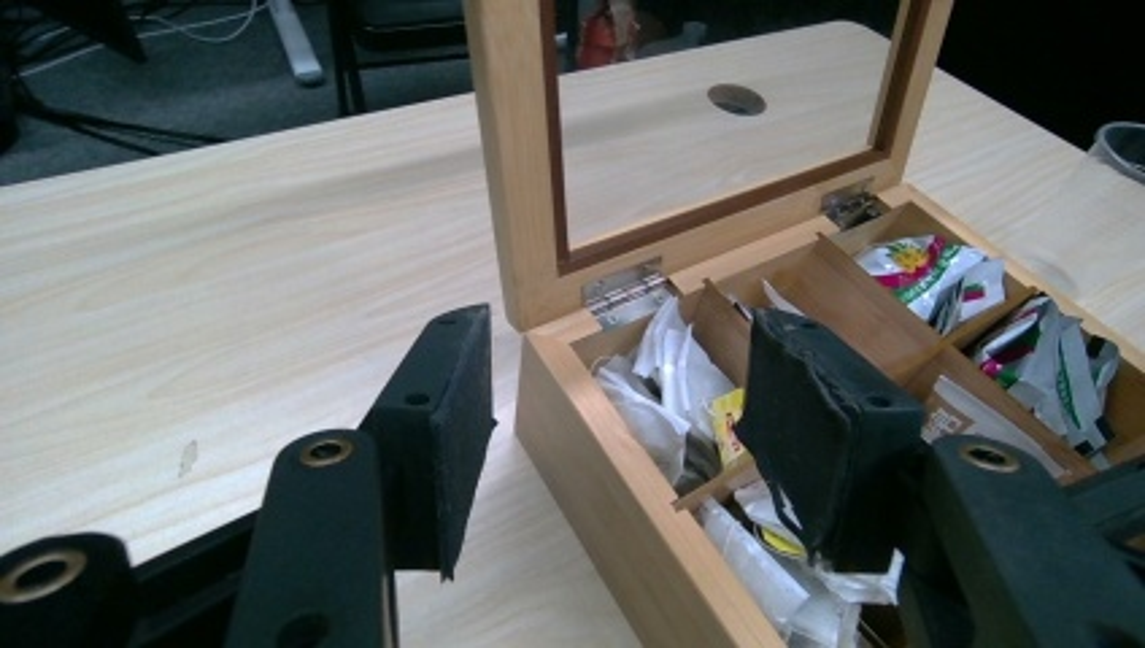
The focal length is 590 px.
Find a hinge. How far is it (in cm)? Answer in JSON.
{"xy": [625, 295], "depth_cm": 23.0}
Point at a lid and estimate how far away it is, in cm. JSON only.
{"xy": [665, 155], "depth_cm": 22.8}
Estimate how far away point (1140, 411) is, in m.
0.24
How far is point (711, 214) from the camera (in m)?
0.24
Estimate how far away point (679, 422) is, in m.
0.19
